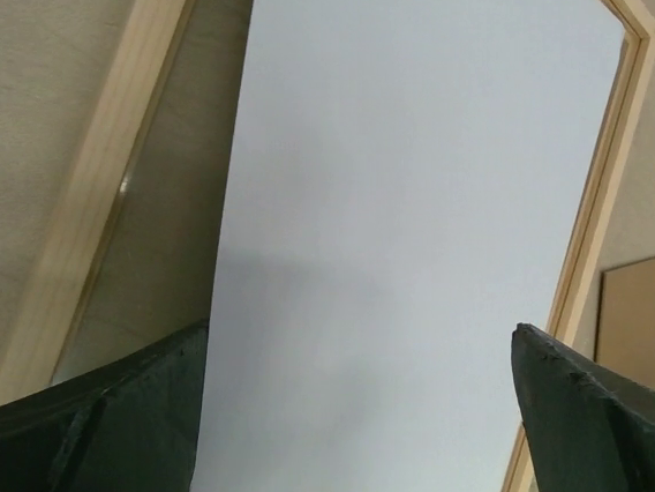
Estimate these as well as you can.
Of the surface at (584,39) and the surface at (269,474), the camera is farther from the surface at (584,39).
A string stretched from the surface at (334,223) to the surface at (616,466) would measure 0.184 m.
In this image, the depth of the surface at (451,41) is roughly 0.270 m.
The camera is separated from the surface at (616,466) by 0.076 m.
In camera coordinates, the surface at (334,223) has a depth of 0.248 m.
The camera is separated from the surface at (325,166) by 0.240 m.
